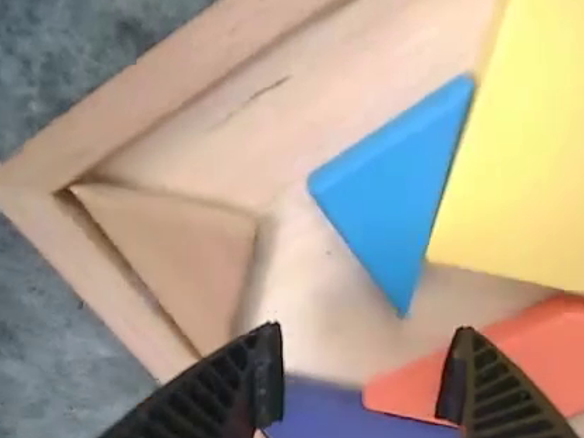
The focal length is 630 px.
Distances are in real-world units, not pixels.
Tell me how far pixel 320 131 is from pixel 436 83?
2.3 centimetres

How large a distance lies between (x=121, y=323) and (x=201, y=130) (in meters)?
0.044

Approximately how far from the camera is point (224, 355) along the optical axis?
0.365ft

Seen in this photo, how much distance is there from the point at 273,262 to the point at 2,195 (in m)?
0.053

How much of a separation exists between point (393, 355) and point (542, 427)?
48 millimetres

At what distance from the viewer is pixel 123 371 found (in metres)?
0.147

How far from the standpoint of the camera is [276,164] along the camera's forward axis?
12.3 cm

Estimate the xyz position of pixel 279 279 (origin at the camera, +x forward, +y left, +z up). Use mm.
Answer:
(133, 3, -13)

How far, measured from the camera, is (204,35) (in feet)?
0.368

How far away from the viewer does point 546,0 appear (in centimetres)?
10.2

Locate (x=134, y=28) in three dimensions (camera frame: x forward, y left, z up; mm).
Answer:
(116, 28, 34)

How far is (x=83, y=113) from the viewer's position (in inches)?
4.63

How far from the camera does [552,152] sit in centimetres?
11.2

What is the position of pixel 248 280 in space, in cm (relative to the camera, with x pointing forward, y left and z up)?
(13.1, 0.9, -1.3)

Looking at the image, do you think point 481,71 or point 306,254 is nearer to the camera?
point 481,71

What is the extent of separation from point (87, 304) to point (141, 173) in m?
0.036

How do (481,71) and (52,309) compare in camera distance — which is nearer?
(481,71)

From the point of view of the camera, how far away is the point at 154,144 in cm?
12.2

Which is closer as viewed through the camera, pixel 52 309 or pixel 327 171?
pixel 327 171

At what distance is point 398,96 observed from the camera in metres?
0.116
